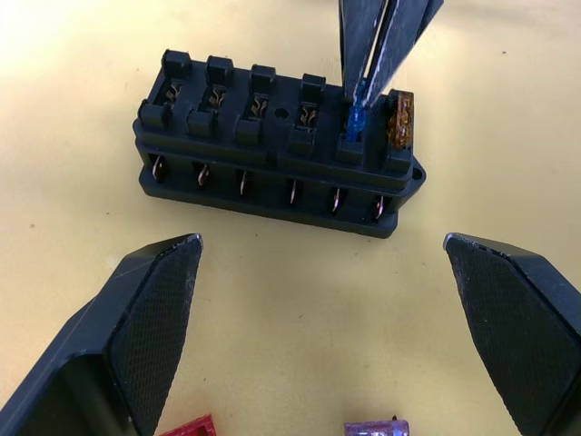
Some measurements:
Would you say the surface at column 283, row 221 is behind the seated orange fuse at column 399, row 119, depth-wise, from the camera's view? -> yep
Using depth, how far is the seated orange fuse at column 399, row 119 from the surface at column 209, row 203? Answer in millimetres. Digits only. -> 72
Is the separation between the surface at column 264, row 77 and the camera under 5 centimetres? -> nope
